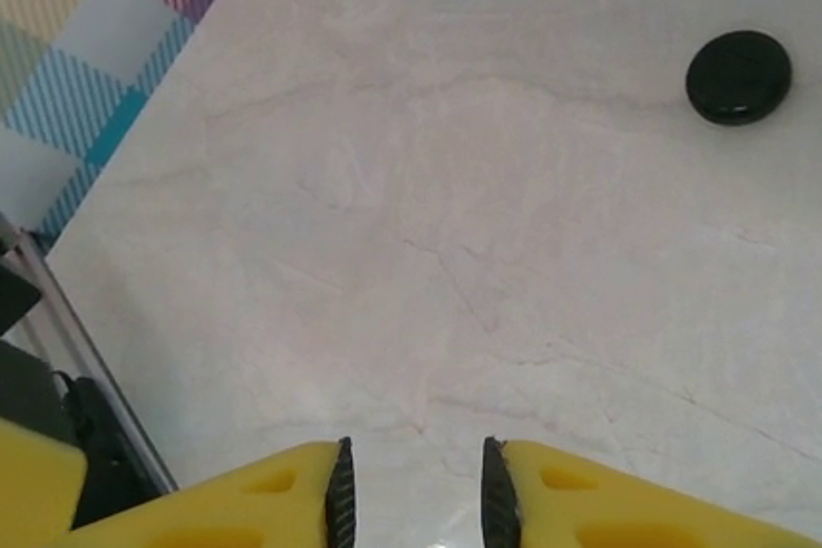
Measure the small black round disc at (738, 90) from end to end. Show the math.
True span ≈ 4.8 cm
Opposite edges: (738, 31), (738, 125)
Span in pixels = 125 - 31 = 94 px
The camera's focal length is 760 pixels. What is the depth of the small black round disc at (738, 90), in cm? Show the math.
Distance from the camera = focal length · true span / span in pixels = 760 · 4.8 / 94 = 38.8 cm
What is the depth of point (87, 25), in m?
0.686
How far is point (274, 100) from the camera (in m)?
0.587
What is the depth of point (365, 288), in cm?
47.4
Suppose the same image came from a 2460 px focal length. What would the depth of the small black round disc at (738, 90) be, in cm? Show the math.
Distance from the camera = focal length · true span / span in pixels = 2460 · 4.8 / 94 = 125.6 cm
